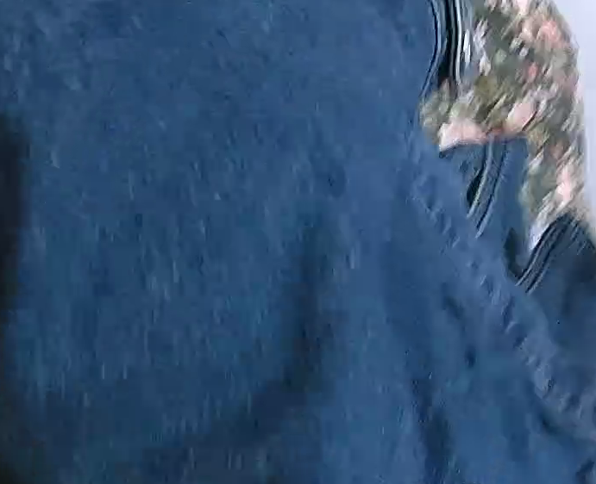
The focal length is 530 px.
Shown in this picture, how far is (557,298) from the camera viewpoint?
12.54 inches

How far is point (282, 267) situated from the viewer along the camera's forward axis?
0.082 metres

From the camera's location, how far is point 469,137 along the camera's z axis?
0.328m

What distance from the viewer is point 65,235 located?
0.062 m

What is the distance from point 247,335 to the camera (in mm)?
78
